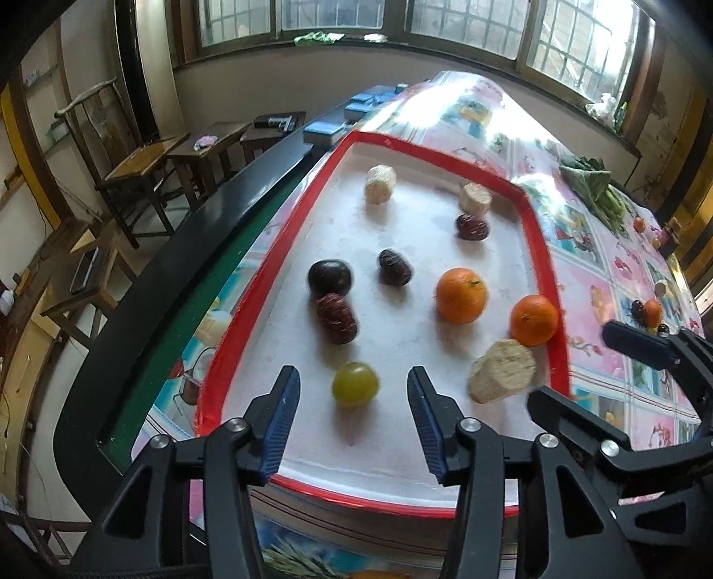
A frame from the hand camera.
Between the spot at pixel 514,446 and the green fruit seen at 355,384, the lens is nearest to the spot at pixel 514,446.
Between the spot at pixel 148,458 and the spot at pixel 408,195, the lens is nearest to the spot at pixel 148,458.
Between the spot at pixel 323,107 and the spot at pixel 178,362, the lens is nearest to the spot at pixel 178,362.
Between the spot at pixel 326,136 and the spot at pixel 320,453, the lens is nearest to the spot at pixel 320,453.
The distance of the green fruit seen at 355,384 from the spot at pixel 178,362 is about 12 cm.
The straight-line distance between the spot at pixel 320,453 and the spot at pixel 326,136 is 30 cm.
